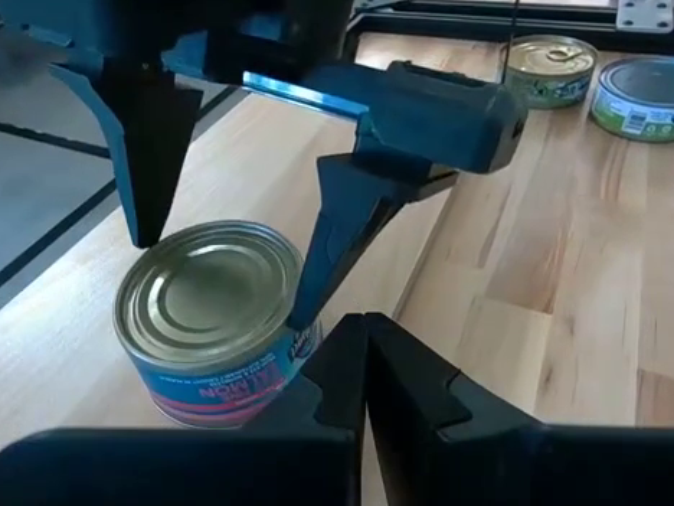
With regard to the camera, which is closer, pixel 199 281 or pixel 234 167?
pixel 199 281

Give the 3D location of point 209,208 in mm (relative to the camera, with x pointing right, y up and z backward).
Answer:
(-83, 29, -301)

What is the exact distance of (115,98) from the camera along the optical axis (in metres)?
0.17

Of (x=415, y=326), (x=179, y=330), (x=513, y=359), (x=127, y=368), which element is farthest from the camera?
(x=415, y=326)

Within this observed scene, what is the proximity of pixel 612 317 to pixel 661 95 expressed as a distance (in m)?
0.21

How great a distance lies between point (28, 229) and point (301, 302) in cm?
198.8

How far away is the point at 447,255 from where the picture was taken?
310mm

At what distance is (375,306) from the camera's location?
0.23 meters

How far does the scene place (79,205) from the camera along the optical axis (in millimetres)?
1847

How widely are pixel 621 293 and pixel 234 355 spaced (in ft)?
0.76

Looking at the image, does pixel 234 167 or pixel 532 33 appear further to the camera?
pixel 532 33

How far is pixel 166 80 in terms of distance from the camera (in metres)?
0.19

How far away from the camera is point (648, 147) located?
373 millimetres

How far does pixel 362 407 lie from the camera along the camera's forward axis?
6.4 centimetres

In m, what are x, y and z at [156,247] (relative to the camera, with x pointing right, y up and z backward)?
(-0.080, 0.003, -0.205)

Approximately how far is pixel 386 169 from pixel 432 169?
0.01m

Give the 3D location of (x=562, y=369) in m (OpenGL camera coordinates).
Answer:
(0.117, -0.061, -0.245)

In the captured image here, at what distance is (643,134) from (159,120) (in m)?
0.37

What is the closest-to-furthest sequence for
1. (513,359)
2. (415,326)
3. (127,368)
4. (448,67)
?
(127,368)
(513,359)
(415,326)
(448,67)

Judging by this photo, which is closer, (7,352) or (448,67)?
(7,352)

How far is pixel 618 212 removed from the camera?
1.064 ft

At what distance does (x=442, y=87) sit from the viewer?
0.11m

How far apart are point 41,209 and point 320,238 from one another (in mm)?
2083
